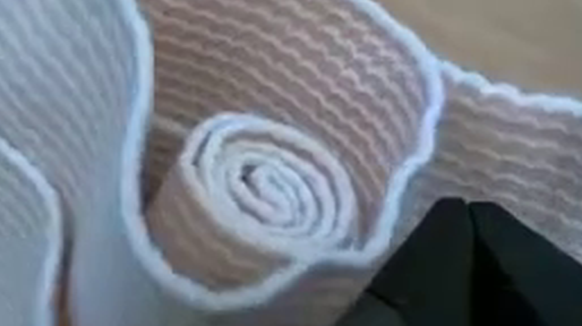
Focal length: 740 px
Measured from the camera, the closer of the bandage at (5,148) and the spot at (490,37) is the spot at (490,37).
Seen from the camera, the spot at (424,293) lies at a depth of 75 millimetres.
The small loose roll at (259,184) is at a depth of 114 millimetres.
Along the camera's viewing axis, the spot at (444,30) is 107 millimetres out.
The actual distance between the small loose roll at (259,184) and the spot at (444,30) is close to 37 millimetres.
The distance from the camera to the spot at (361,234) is 114 millimetres.
